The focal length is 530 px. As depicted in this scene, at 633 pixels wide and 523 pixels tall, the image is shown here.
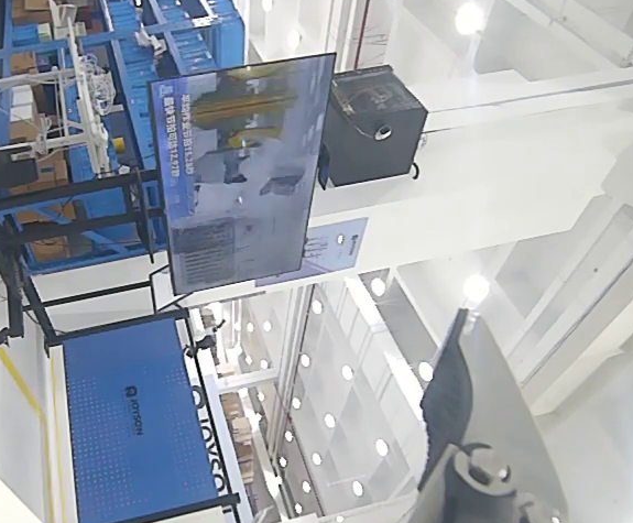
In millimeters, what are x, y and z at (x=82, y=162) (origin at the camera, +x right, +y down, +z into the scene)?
(-1259, -550, 2721)

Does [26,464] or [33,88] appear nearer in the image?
[26,464]

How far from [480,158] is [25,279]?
3.259 meters

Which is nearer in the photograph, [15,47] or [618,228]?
[15,47]

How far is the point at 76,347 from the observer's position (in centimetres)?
372.3

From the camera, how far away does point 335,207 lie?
3775 mm

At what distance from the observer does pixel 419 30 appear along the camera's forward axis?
17.219 ft

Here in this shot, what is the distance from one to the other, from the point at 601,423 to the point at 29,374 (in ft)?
16.773

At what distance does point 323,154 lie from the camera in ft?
11.945

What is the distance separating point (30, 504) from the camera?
2.502 metres

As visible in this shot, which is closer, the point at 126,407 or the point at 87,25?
the point at 126,407

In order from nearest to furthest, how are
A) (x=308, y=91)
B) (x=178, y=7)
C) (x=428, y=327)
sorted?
(x=308, y=91) → (x=178, y=7) → (x=428, y=327)

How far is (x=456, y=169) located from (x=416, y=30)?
189.7cm

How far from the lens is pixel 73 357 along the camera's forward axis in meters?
3.666

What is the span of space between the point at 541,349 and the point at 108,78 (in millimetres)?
4488

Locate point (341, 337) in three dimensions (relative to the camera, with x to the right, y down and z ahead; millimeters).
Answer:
(297, 908, 6459)

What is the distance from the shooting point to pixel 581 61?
450.8 centimetres

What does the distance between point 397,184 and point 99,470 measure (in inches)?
111.24

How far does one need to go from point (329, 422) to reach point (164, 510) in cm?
391.7

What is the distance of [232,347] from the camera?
20.285 ft

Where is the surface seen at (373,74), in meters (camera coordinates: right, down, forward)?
(0.400, -1.342, 4.034)

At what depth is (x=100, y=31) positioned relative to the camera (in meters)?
3.992

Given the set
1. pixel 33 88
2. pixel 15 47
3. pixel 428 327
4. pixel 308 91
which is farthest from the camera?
pixel 428 327
